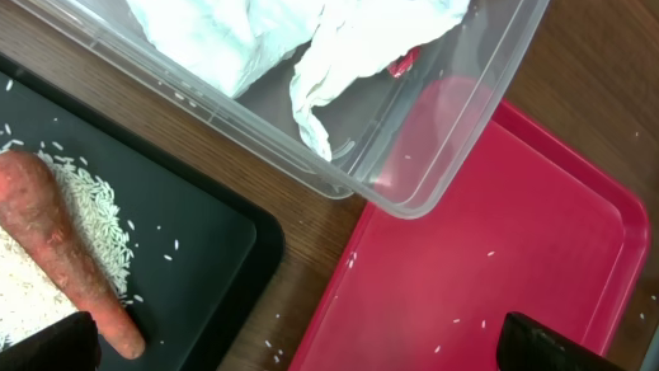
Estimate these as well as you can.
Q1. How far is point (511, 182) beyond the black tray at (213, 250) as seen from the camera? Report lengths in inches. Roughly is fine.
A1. The gap is 3 inches.

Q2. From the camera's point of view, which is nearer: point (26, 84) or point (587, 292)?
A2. point (26, 84)

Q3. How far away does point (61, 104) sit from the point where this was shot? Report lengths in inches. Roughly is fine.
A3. Roughly 9 inches from the viewpoint.

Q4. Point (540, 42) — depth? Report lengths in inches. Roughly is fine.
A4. Estimated at 15 inches.

